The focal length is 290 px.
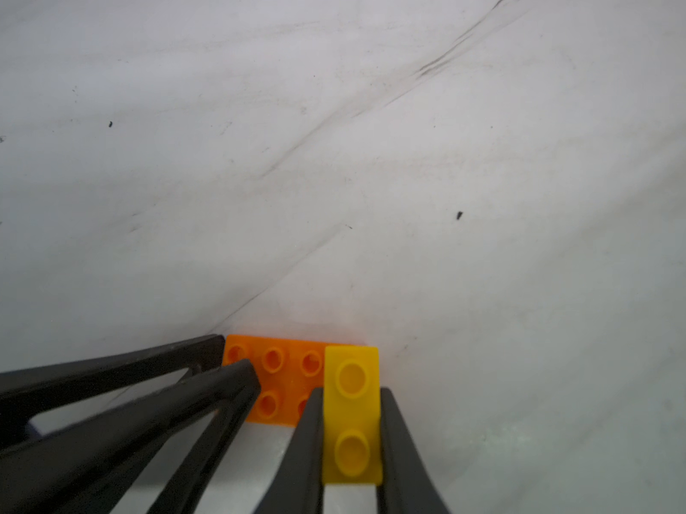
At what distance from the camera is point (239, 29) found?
0.18m

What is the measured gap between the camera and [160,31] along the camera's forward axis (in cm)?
18.5

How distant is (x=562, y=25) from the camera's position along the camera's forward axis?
0.16m

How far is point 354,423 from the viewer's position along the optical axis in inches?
3.15

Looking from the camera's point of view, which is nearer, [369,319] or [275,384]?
[275,384]

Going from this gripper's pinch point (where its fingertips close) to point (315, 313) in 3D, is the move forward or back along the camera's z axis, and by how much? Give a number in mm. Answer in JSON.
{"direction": "forward", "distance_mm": 41}

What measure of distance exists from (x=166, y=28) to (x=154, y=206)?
0.386ft

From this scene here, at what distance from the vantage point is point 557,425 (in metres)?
0.12

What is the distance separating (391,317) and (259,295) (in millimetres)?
65

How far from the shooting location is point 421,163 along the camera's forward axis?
0.15m

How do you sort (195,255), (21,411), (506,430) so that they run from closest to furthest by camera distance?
1. (21,411)
2. (506,430)
3. (195,255)

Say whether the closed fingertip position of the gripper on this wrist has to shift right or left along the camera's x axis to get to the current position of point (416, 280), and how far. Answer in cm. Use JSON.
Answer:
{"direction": "right", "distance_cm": 3.2}

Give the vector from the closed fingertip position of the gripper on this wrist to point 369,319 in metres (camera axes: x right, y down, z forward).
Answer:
(0.009, -0.020, 0.039)

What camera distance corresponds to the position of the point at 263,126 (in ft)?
0.53

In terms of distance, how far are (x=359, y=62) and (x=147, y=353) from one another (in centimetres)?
17.3

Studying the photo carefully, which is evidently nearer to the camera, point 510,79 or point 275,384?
point 275,384

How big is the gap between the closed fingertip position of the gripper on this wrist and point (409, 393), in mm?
41

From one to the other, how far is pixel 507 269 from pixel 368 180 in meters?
0.08

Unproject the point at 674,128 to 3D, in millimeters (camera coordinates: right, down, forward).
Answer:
(173, -63, 143)

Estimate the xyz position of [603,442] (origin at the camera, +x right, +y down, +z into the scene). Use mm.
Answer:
(107, 71, 118)

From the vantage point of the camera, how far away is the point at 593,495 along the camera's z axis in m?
0.12

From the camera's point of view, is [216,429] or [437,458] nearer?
[216,429]

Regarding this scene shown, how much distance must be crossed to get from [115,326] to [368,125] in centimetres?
16.0

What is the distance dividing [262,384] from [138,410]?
48 millimetres

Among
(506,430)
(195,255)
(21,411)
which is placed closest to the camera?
(21,411)

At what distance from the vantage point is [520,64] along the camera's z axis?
159 millimetres

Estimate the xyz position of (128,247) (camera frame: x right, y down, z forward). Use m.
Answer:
(-0.112, -0.005, 0.153)
